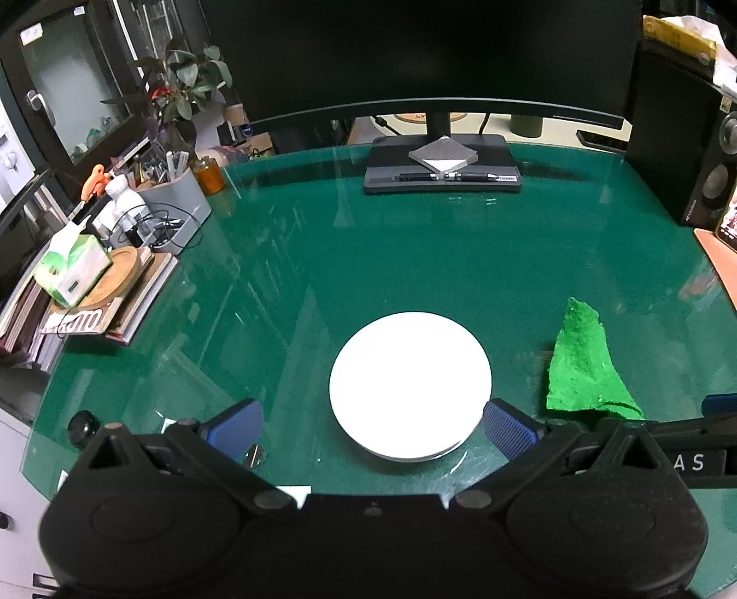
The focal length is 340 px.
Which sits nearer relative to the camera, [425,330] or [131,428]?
[425,330]

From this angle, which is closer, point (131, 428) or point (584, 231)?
point (131, 428)

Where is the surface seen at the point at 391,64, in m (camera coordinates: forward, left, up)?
(0.322, -0.021, 0.302)

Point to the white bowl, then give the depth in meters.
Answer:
[409,384], 0.217 meters

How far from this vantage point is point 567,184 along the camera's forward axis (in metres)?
0.41

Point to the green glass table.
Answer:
(460,257)

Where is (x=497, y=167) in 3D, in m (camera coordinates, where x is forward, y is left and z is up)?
(0.424, -0.173, 0.213)

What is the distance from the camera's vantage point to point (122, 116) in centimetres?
79.6

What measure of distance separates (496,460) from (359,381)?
0.391 ft

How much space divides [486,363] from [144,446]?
0.650ft

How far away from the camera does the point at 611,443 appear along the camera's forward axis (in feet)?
0.24

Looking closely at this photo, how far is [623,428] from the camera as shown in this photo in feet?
0.26

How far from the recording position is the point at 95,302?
31.6cm

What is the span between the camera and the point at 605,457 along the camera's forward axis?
0.07 meters

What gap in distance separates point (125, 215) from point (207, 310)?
233 mm

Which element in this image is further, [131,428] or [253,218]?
[253,218]

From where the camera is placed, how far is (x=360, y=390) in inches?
8.66

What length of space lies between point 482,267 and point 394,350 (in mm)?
161

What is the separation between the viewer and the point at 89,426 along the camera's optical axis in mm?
269
